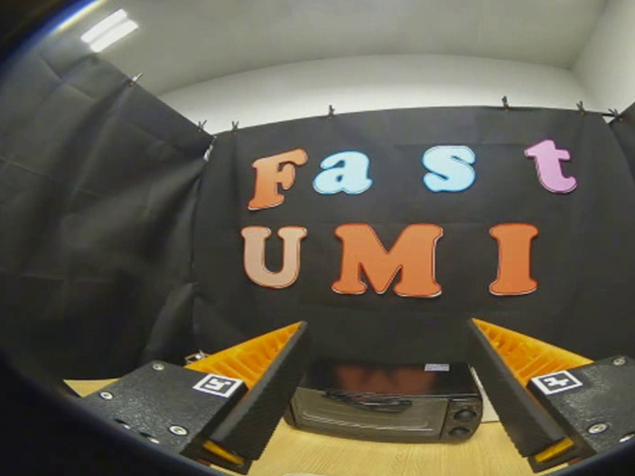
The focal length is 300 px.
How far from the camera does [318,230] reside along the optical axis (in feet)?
3.593

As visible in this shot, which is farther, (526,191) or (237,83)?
(237,83)

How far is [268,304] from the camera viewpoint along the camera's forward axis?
1122mm

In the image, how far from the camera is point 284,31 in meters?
1.864

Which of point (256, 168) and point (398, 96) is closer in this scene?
point (256, 168)

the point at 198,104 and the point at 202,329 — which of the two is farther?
the point at 198,104

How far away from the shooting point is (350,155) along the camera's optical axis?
1111 millimetres

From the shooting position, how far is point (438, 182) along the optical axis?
0.958 metres

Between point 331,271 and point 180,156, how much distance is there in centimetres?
95.0

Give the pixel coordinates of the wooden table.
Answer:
(382, 460)

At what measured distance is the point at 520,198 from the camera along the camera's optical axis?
83.3 cm

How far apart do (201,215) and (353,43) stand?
200.4cm

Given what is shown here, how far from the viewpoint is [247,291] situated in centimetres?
118.5

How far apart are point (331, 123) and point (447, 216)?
2.221ft

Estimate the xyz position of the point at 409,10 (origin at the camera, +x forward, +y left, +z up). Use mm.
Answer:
(1502, -549, 1983)

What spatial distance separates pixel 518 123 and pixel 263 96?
1995mm

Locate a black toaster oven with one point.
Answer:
(385, 403)

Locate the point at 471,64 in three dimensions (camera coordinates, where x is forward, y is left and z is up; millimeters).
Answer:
(1763, -1166, 1645)

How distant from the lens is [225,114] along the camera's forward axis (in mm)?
2245
